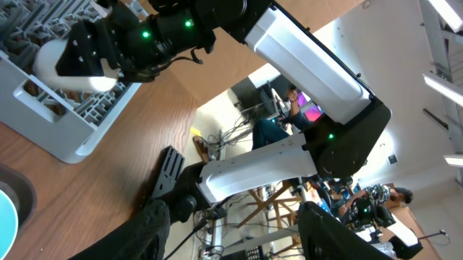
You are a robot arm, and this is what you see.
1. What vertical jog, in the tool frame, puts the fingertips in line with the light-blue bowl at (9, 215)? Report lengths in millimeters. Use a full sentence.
For the arm to point straight at the light-blue bowl at (9, 215), its up/down shift in the gripper's own frame is 135 millimeters down.
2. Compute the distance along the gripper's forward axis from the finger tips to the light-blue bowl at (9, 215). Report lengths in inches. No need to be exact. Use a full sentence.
To be level with the light-blue bowl at (9, 215), the gripper must still advance 5 inches.
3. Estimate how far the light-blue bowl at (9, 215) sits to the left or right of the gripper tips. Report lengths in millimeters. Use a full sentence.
The sideways correction needed to align the end effector with the light-blue bowl at (9, 215) is 259 millimeters left.
